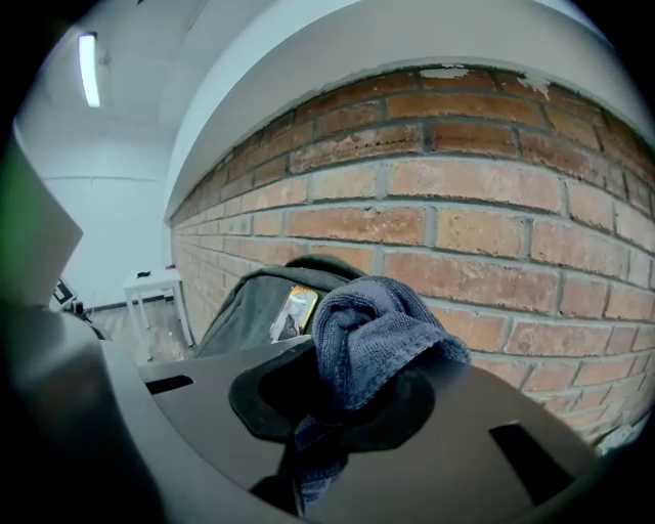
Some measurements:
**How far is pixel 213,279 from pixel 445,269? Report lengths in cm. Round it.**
Around 73 centimeters

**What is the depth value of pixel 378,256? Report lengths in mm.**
Around 197 millimeters

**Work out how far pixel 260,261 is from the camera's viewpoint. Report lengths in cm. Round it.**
Around 33 centimeters

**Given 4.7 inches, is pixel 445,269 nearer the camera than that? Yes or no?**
No

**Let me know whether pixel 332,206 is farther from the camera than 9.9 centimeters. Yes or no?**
Yes

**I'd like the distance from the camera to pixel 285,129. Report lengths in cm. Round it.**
Around 27 centimeters

